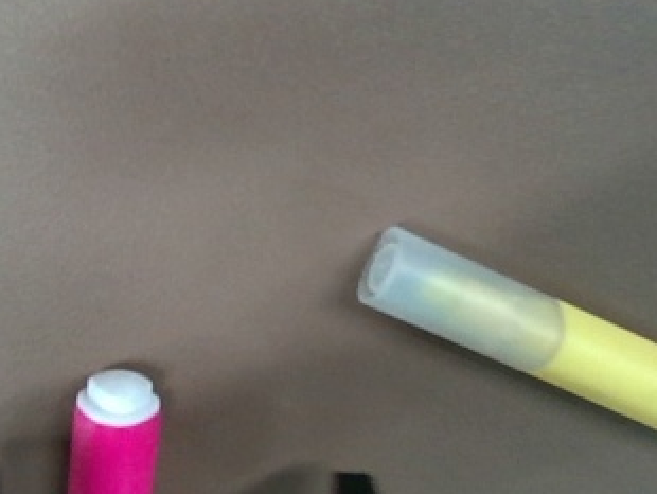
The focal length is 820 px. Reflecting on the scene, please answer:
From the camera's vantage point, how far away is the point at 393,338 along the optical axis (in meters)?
0.165

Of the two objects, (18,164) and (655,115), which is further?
(655,115)

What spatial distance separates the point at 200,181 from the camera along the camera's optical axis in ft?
0.494

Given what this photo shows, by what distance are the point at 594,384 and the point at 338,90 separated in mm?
76

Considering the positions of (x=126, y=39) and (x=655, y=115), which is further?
(x=655, y=115)

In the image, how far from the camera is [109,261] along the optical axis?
0.151m

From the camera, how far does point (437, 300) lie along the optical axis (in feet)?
0.515

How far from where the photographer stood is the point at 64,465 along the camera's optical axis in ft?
0.522

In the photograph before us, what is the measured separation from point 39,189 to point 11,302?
0.88 inches

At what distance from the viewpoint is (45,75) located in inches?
5.53

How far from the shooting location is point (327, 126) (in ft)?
0.501

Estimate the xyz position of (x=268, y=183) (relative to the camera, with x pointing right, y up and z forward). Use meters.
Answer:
(-0.012, 0.012, 0.153)

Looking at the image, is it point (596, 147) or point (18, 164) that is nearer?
point (18, 164)

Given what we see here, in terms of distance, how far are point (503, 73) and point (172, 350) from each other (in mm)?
82

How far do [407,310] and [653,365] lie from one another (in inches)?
2.02

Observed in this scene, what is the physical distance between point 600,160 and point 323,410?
73 millimetres

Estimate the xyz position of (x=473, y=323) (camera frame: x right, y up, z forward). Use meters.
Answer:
(0.027, -0.014, 0.159)

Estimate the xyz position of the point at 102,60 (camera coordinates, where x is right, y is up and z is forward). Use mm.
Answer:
(-40, 33, 142)

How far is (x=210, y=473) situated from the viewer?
165mm

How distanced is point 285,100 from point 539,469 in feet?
0.307

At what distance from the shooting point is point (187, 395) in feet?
0.525
